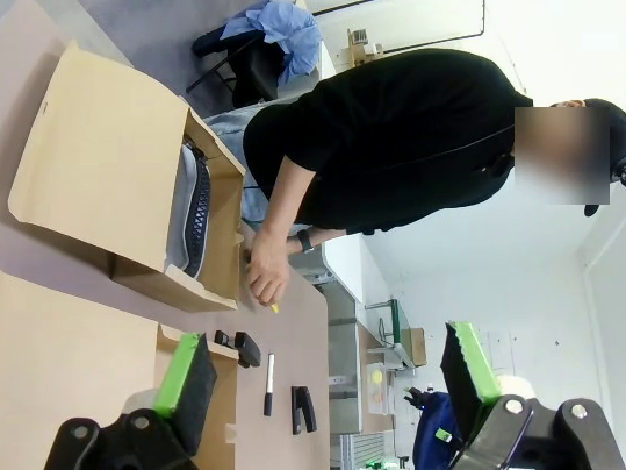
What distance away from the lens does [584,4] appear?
2261 millimetres

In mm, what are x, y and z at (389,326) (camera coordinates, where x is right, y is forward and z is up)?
(510, 2738, -610)

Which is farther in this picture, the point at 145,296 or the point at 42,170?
the point at 145,296

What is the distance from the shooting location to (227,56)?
220.2 cm

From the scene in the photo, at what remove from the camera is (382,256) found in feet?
13.337

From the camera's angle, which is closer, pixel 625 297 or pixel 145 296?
pixel 145 296

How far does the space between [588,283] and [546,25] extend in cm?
238.7

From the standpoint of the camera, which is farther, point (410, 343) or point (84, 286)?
point (410, 343)

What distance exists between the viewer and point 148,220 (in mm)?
449

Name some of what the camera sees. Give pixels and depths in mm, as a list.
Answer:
- box lid [56, 382]: 306 mm

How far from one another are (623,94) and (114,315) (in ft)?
12.685

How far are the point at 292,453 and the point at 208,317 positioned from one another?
0.444m

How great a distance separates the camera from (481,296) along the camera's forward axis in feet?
12.275

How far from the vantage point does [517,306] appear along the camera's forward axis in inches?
139.74

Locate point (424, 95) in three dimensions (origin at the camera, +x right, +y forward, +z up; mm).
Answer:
(206, 733, 257)

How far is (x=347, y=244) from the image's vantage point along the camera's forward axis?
5.912 feet

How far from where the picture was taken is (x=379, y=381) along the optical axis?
7.828 ft

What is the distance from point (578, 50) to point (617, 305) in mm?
2112
